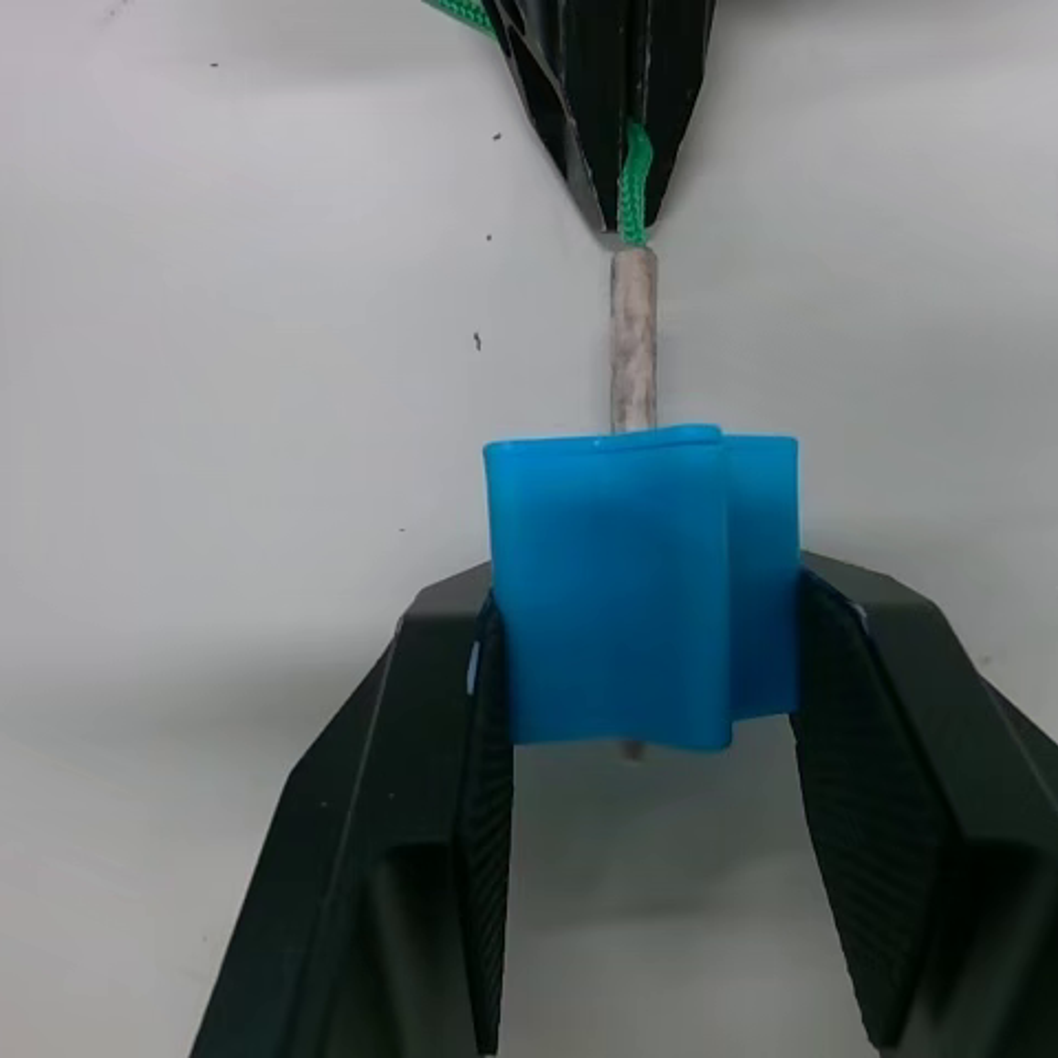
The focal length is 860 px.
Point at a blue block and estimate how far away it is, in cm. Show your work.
Position in the image: (642, 545)
Endpoints: (641, 433), (641, 739)
Span in pixels = 739 − 433 = 306 px
Actual span ≈ 2.9 cm
Depth = focal length × actual span / span in pixels = 860 × 2.9 / 306 = 8.2 cm
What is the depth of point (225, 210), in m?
0.119
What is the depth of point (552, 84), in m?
0.110
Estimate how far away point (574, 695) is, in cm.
8.2
